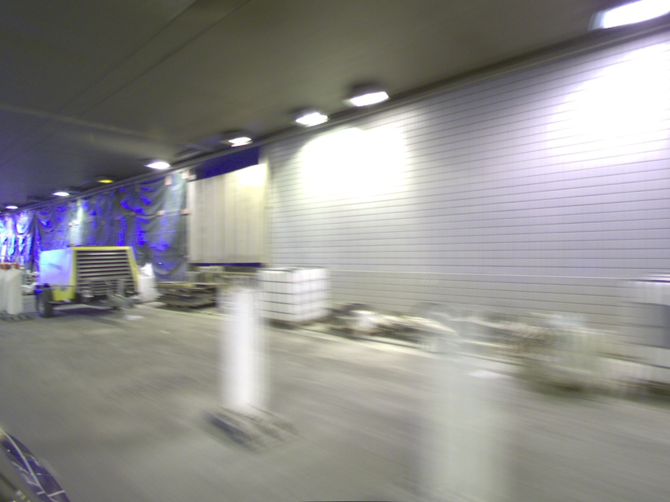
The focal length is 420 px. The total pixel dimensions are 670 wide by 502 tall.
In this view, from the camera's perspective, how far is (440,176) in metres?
7.40

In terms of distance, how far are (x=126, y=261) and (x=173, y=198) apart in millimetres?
3660

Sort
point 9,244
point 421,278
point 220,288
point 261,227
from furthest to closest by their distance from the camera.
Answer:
point 9,244 > point 220,288 > point 261,227 > point 421,278

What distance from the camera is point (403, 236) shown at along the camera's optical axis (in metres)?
7.93

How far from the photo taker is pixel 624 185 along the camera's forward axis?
5.45 m

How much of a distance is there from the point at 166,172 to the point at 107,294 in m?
5.46

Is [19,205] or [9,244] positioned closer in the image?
[19,205]

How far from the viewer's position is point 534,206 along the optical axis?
625cm

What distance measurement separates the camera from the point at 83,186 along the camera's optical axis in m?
18.6

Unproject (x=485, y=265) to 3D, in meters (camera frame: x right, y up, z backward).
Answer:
(2.51, -0.23, -6.82)

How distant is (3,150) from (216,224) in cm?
627

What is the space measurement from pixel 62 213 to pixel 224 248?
550 inches

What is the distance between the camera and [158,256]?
14.5 m

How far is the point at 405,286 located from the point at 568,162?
3381 millimetres

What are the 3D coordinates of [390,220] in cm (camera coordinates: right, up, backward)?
(109, 58, -815)

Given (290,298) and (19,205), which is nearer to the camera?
(290,298)

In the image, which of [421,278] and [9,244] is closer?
[421,278]

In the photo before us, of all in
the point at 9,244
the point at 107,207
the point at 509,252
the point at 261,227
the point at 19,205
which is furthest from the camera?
the point at 9,244

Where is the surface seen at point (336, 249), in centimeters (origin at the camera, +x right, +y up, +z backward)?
(5, 4, -911)

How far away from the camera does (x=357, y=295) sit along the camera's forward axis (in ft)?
28.3

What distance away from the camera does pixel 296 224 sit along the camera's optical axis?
1007 cm

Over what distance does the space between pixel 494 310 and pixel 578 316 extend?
1248 mm

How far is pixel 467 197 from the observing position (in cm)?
704
